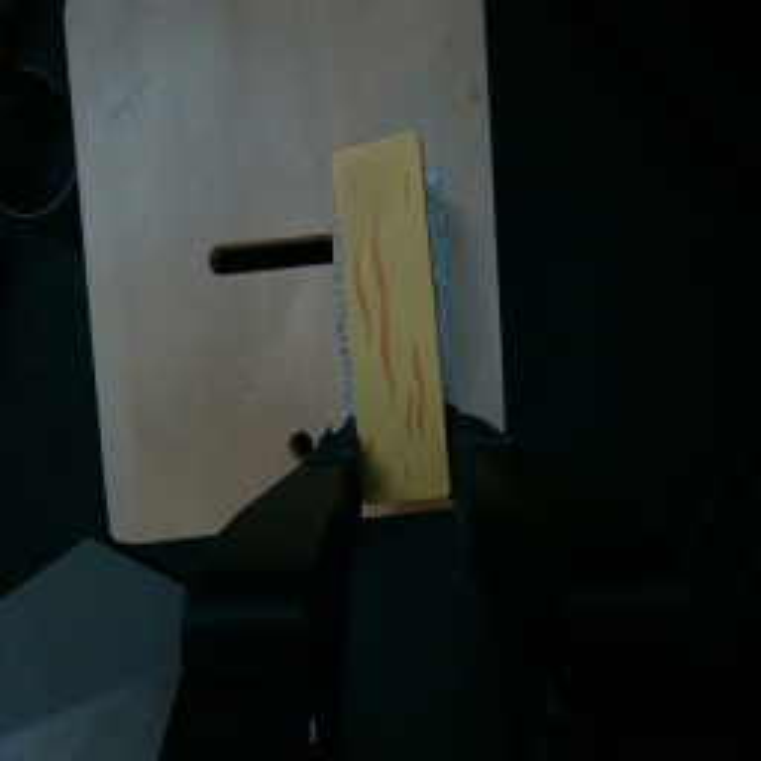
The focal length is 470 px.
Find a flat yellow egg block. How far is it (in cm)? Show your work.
Position in the image: (393, 313)
Endpoints: (344, 326), (436, 318)
Apparent span = √((436 - 344)² + (326 - 318)²) = 92 px
Real span ≈ 2.4 cm
Distance = focal length · real span / apparent span = 470 · 2.4 / 92 = 12.3 cm
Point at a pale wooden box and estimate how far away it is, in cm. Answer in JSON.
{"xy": [283, 254], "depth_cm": 17.8}
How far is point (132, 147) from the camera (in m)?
0.162
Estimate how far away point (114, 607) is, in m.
0.232
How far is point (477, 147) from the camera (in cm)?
16.4
